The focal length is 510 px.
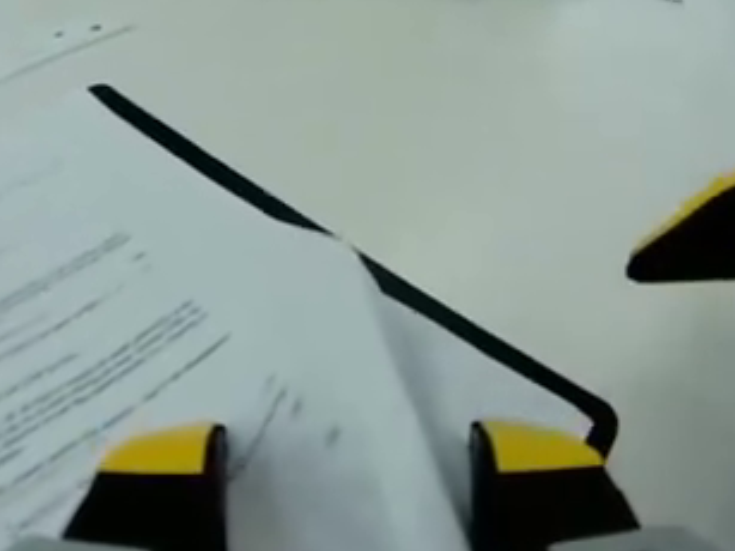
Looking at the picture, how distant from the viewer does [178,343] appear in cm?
14.5

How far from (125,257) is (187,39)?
0.745 ft

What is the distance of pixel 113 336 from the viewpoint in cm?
14.3

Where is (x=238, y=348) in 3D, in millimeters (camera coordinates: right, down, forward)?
(-38, 22, 145)

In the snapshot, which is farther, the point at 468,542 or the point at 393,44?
the point at 393,44

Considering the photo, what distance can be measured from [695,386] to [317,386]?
13.3 cm

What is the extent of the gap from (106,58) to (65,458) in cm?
28.7

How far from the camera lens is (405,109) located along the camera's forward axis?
0.862ft

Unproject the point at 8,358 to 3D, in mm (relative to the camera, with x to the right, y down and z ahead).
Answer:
(-114, 32, 132)

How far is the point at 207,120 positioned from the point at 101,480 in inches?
8.10

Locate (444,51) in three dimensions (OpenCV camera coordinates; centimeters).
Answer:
(5.4, -15.3, 32.1)

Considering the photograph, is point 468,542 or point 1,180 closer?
point 468,542

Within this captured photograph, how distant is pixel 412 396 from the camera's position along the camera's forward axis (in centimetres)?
13.8

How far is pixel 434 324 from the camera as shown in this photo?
0.156m

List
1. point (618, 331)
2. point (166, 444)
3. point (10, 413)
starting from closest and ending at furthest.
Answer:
point (166, 444) < point (10, 413) < point (618, 331)

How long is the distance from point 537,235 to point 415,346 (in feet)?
0.276

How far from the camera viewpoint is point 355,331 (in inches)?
6.00

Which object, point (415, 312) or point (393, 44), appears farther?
point (393, 44)

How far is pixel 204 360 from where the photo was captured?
0.465 feet

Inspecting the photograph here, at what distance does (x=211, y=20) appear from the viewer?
0.343 m

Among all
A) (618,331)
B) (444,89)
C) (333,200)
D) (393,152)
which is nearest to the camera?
(618,331)

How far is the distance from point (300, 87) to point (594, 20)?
0.327m

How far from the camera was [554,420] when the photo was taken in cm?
13.4
